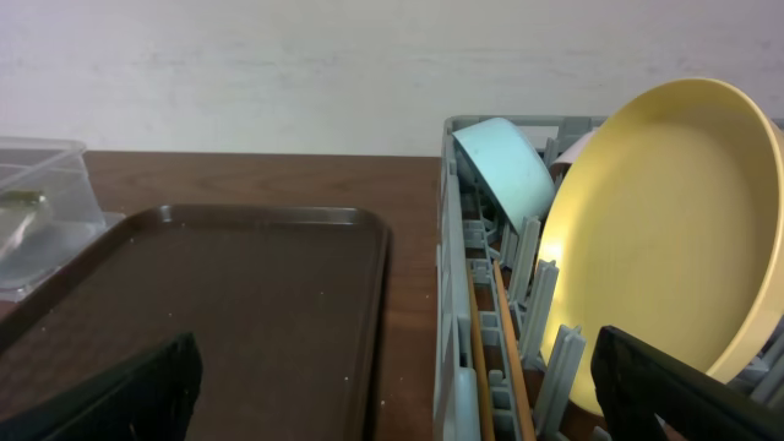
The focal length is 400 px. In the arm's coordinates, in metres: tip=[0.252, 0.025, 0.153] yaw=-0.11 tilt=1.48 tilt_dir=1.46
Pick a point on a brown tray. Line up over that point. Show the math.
Brown tray: pixel (221, 294)
Where the gripper would land: below the image
Gap right in the image ≈ -0.157 m
Gap up in the image ≈ 0.206 m
Image right, in the arm's axes = (cos(yaw), sin(yaw)) = (cos(-0.11), sin(-0.11)) = (0.994, -0.110)
Image up, in the arm's axes = (-sin(yaw), cos(yaw)) = (0.110, 0.994)
Move = gap right * image right + gap up * image up = -0.157 * (0.994, -0.110) + 0.206 * (0.110, 0.994) = (-0.133, 0.222) m
Goal = tip + move = (0.252, 0.025) + (-0.133, 0.222) = (0.119, 0.247) m
Length of the move = sqrt((-0.133)^2 + 0.222^2) = 0.259 m
Lined up to begin with (within 0.02 m)? 0.259 >= 0.02, so no
